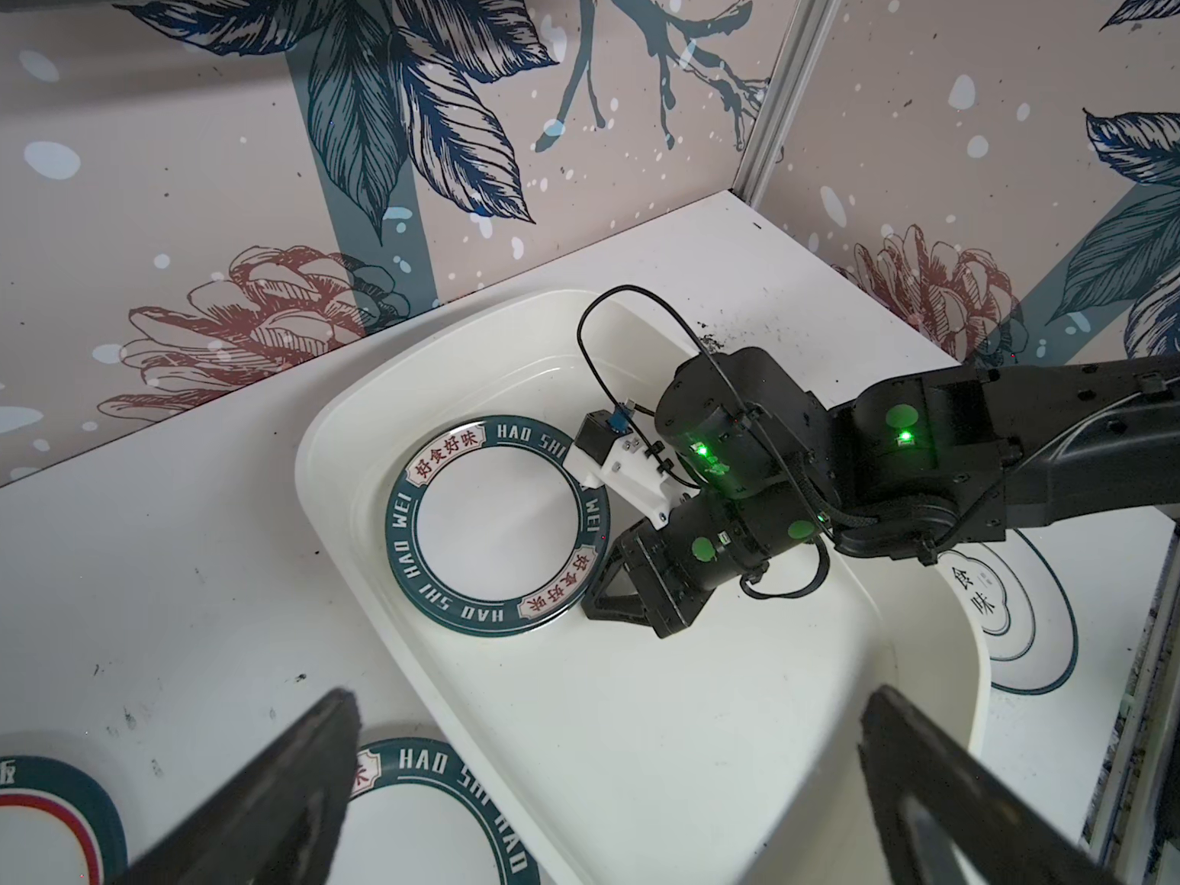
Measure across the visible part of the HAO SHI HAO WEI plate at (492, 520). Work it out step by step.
True size ≈ 17.7 cm
Edge pixels: (434, 437), (554, 616)
Size in pixels = √((554 − 434)² + (616 − 437)²) = 216 px
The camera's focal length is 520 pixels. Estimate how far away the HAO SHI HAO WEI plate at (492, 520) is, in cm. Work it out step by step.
Depth = focal length × true size / size in pixels = 520 × 17.7 / 216 = 42.6 cm
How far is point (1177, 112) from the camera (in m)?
0.493
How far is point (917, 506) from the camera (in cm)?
24.4
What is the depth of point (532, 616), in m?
0.387
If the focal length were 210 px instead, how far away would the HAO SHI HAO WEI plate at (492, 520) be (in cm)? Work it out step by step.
Depth = focal length × true size / size in pixels = 210 × 17.7 / 216 = 17.2 cm
